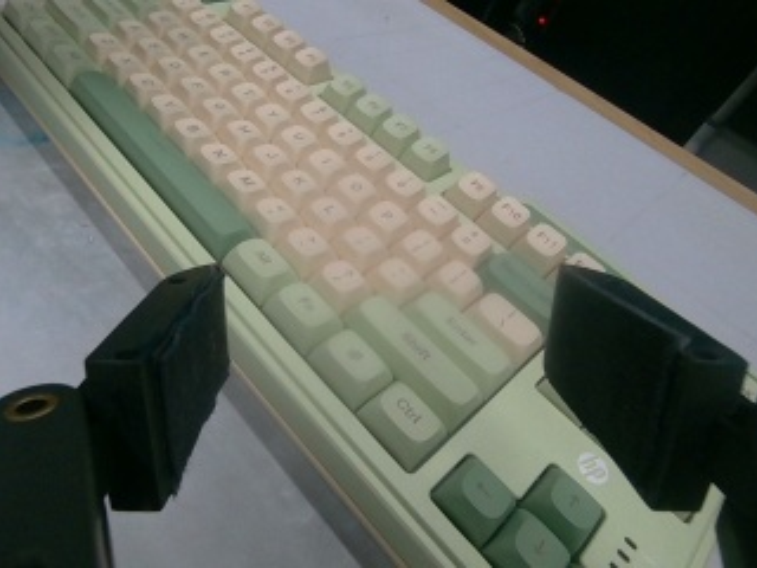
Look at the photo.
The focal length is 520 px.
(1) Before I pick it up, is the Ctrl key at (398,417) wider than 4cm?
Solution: no
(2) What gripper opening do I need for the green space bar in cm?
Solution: Around 1.7cm across.
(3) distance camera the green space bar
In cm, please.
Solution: Depth: 18.3cm.
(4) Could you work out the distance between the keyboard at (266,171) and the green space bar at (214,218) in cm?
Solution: Best guess: 3.8cm.
